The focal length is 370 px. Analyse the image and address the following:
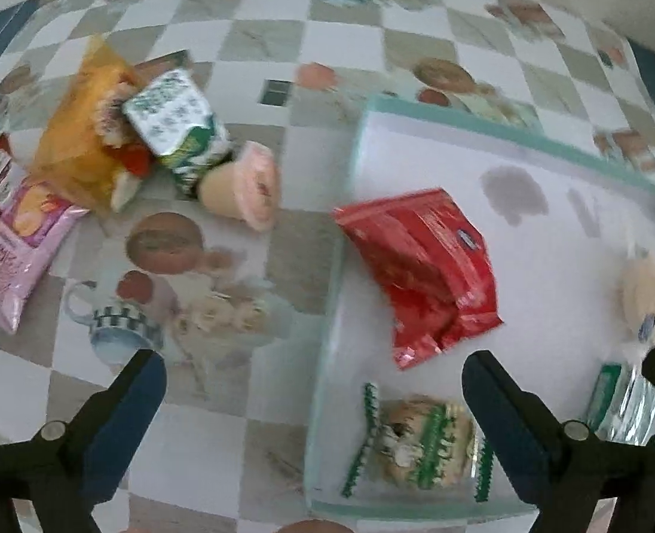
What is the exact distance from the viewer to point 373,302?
0.201 m

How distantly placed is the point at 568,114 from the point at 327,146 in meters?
0.225

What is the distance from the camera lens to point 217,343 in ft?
0.634

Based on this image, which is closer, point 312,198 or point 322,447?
point 322,447

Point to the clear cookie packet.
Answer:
(415, 438)

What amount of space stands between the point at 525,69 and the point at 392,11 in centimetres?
13.5

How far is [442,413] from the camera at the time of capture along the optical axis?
0.537ft

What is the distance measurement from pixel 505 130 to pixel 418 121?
6.1 centimetres

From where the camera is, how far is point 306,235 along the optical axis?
0.700 feet

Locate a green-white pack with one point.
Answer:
(173, 121)

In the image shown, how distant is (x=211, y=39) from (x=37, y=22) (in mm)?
287

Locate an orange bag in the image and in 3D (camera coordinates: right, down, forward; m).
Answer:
(86, 139), at (-0.133, -0.070, 0.164)

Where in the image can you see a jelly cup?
(248, 186)

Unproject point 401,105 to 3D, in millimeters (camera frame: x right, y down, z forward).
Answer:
(47, -99, 211)

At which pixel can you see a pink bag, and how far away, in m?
(15, 252), 0.167 m

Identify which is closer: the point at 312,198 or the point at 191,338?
the point at 191,338

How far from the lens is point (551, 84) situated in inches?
10.48

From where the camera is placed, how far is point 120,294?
197 millimetres

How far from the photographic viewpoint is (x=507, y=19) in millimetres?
291

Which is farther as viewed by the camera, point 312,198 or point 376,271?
point 312,198

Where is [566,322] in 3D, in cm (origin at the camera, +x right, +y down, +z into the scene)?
(15.6, 3.8, 20.3)

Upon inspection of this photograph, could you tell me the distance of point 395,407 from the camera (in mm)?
173
